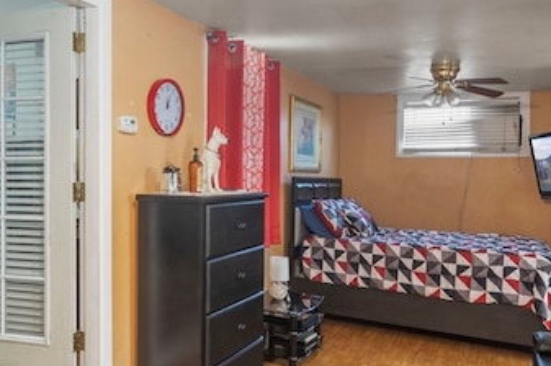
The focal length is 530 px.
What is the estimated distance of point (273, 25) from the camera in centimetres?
324

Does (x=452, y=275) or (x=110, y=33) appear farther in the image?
(x=452, y=275)

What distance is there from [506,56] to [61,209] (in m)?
3.38

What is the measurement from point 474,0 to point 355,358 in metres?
2.44

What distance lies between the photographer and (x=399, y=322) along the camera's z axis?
4.54 meters

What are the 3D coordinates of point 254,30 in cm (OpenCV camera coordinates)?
(-15, -99, 336)

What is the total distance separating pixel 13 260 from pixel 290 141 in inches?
116

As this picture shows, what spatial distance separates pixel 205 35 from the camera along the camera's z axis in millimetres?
3263

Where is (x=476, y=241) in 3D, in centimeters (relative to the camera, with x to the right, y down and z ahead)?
(177, 51, 513)

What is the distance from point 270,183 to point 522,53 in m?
2.02

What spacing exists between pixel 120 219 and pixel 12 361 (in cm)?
89

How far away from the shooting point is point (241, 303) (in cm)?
281

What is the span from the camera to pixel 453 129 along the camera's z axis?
20.3 feet

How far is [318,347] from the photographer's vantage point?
12.9 ft

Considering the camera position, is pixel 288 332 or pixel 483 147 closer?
pixel 288 332

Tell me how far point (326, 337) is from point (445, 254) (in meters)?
1.14

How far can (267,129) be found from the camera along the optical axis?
4031mm

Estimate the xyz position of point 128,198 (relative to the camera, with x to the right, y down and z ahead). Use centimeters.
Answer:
(-76, 8, 262)

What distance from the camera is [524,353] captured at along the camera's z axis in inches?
168

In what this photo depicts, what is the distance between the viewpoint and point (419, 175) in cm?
628

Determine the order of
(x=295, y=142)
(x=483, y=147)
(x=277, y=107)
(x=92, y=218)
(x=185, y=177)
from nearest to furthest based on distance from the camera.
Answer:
1. (x=92, y=218)
2. (x=185, y=177)
3. (x=277, y=107)
4. (x=295, y=142)
5. (x=483, y=147)

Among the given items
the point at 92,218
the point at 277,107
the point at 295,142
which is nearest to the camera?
the point at 92,218

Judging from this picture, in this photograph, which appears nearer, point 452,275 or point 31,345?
point 31,345
